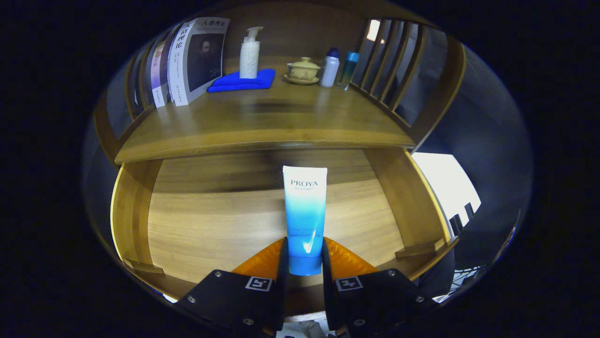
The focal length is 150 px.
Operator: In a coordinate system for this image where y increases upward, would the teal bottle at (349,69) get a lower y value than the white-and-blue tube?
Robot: no
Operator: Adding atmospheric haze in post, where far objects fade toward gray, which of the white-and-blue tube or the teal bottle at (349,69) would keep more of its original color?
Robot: the white-and-blue tube
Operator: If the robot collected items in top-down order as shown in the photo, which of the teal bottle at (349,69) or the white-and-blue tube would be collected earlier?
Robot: the teal bottle
